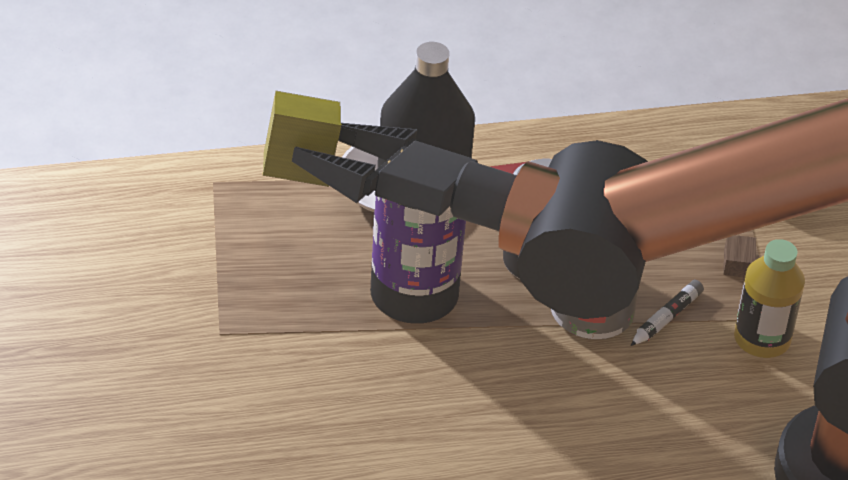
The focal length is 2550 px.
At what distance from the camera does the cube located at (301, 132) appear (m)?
2.22
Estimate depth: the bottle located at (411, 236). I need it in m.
2.40
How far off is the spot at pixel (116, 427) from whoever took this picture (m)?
2.37
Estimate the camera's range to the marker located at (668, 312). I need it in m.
2.50
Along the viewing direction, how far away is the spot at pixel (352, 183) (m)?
2.18
